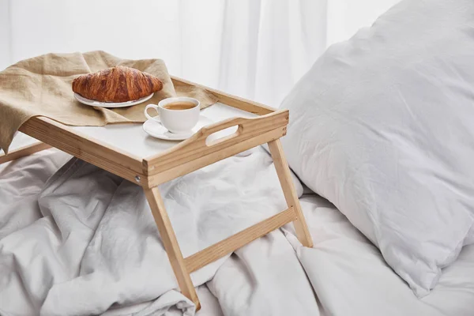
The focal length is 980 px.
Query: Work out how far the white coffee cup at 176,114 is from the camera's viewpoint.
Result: It's about 1.60 metres away.
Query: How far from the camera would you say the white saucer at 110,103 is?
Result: About 1.74 metres.
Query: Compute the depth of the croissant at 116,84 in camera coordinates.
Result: Around 1.75 metres.
